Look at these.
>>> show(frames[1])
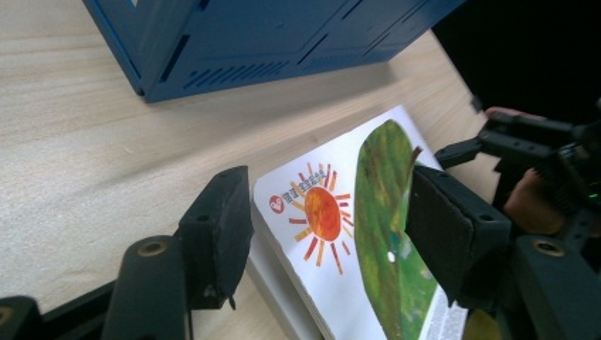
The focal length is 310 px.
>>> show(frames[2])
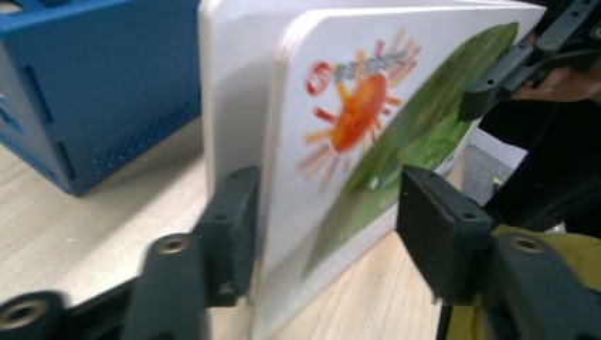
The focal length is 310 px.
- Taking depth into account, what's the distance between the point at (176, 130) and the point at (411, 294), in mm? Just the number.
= 172
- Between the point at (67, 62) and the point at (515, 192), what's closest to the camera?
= point at (67, 62)
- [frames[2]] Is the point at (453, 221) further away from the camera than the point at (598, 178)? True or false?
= false
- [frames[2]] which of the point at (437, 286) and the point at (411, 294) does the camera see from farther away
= point at (411, 294)
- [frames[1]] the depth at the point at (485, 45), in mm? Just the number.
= 561
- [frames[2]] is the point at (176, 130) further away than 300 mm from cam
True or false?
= false
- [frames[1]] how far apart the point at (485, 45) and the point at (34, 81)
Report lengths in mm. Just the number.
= 659
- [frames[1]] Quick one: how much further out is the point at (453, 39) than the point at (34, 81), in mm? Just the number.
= 484
